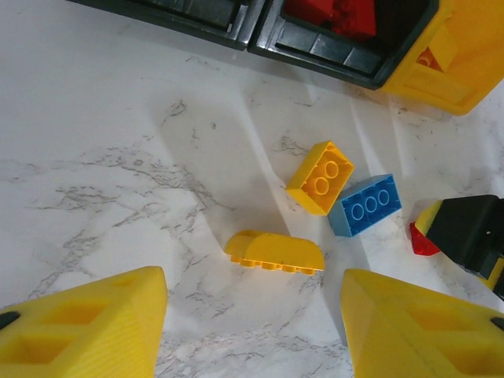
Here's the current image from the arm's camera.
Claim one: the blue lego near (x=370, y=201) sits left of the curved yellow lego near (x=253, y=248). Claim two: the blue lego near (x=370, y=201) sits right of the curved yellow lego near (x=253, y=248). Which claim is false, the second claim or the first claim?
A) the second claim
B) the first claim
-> B
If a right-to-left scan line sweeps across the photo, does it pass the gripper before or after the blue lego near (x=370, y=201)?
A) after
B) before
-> A
